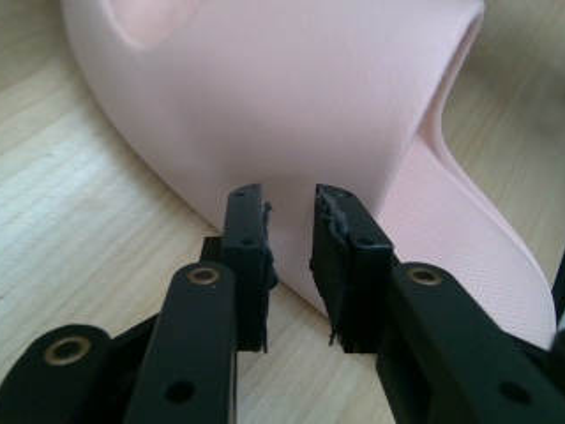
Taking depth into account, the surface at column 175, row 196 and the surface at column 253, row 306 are 78 mm apart.
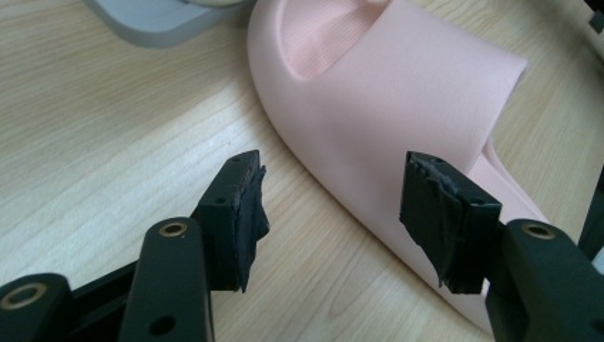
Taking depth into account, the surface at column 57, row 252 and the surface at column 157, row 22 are 118 mm apart.
